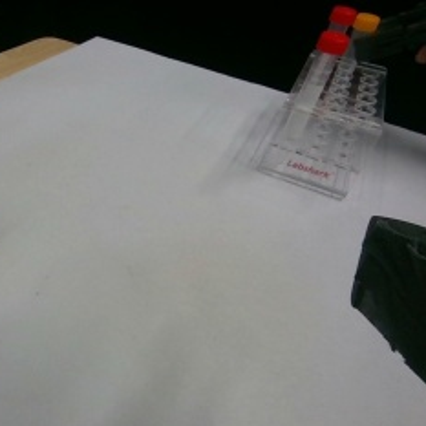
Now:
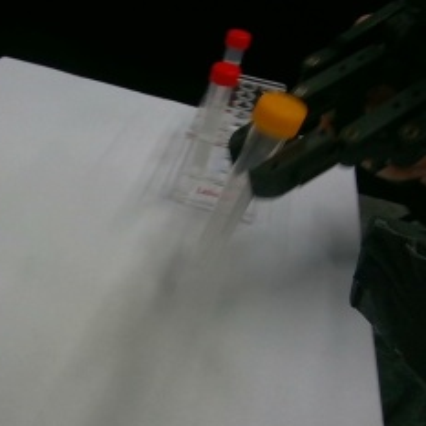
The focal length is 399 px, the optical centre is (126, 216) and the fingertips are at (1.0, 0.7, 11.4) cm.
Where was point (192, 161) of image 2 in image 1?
[285, 132]
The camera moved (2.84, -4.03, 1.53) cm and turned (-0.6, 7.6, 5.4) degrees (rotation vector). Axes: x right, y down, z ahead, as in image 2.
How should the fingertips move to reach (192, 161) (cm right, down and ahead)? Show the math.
Match in image 1: (285, 132)
Lens distortion: small
Without the rotation = (285, 132) rotated by (0.6, -7.6, -5.4) degrees = (218, 120)
Shift in y = 120 - 161 = -41 px
Pixels from centre = 120 - 216 = -96 px
Depth = (focal length * move down - pixels from centre * move ahead) / shift = (399 * (-4.03) - (-96) * 1.53) / (-41) = (-1607.97 - (-146.88)) / (-41) = -1461.09 / (-41) = 35.6 cm
Right of the camera = (x - centre x) * depth / focal length = (192 - 126) * 35.6 / 399 = 5.9 cm
Down from the camera = (y - centre y) * depth / focal length = (161 - 216) * 35.6 / 399 = -4.9 cm
From the fingertips = (right, down, depth) - fingertips = (5.9, -4.9, 35.6) - (1.0, 0.7, 11.4) = (4.9, -5.6, 24.2) cm
If I closed now, would that point be between the fingertips? no
